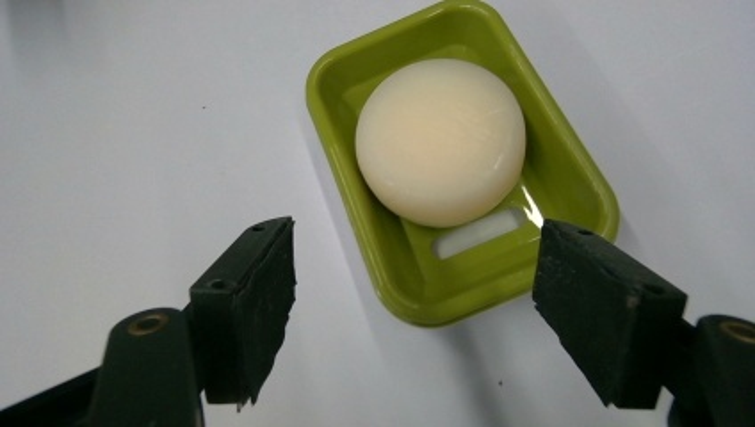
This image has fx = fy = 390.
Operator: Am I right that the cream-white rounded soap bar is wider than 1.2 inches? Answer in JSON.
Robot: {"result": true}
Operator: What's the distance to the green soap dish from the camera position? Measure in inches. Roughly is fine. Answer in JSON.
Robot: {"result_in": 6}
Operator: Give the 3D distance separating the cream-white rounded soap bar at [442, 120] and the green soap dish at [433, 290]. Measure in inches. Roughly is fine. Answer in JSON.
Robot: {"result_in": 3}
